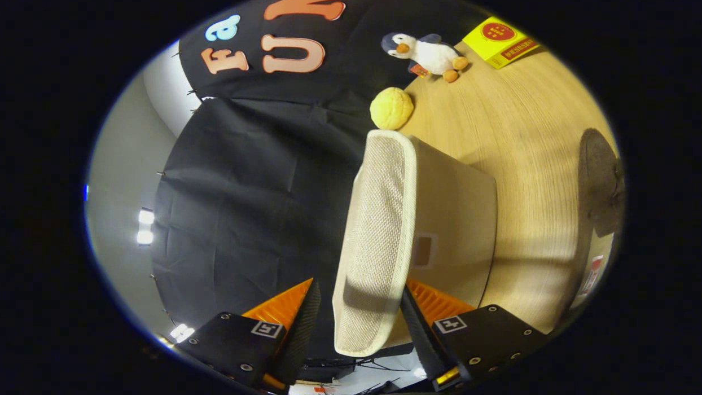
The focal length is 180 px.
### Would the point at (x=407, y=241) be more than 0.07 m from the camera in this shot? True or false?
True.

### Would the point at (x=233, y=276) be more than 2 m from the camera in this shot? True or false?
False.

### Would the point at (x=456, y=88) be more than 0.6 m from the camera in this shot? True or false?
False.

### Would the point at (x=448, y=110) be more than 0.2 m from the camera in this shot? True or false?
True.

### Would the point at (x=205, y=184) be more than 0.4 m from the camera in this shot? True or false?
True.

### Would the point at (x=319, y=112) be more than 2 m from the camera in this shot? True or false?
False.

